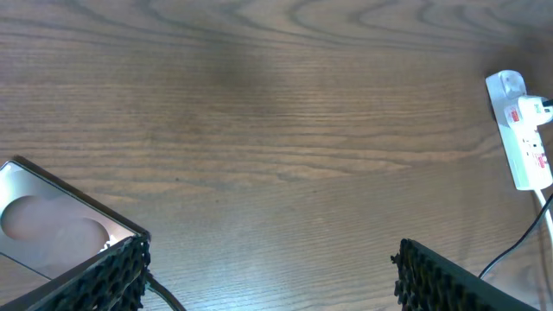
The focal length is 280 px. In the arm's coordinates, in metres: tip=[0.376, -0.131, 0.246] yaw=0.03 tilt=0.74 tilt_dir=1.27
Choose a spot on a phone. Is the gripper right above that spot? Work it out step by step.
Phone: at (62, 228)
Spot straight below the gripper: (217, 231)
Gap right in the picture ≈ -0.157 m
Gap up in the picture ≈ 0.003 m
Picture right, in the arm's axes = (cos(yaw), sin(yaw)) = (cos(0.03), sin(0.03)) = (1.000, 0.030)
Picture up, in the arm's axes = (-sin(yaw), cos(yaw)) = (-0.030, 1.000)
Move = gap right · picture right + gap up · picture up = -0.157 · (1.000, 0.030) + 0.003 · (-0.030, 1.000) = (-0.157, -0.002) m
Goal = tip + move = (0.376, -0.131) + (-0.157, -0.002) = (0.219, -0.133) m
Distance to move = √((-0.157)² + (-0.002)²) = 0.157 m
Lined up (within 0.02 m)? 0.157 ≥ 0.02, so no
